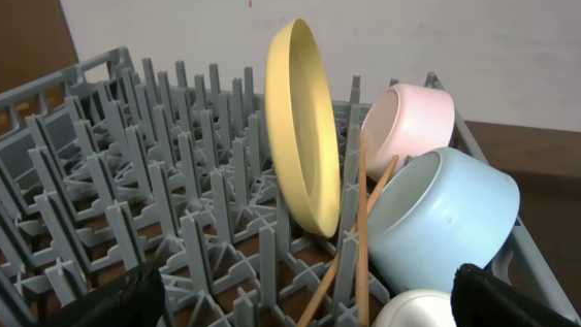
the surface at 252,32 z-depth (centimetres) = 57.1
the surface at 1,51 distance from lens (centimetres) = 51.6
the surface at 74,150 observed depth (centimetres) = 45.0
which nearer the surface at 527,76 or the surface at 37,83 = surface at 37,83
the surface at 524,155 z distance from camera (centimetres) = 48.1
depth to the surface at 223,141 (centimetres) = 45.1
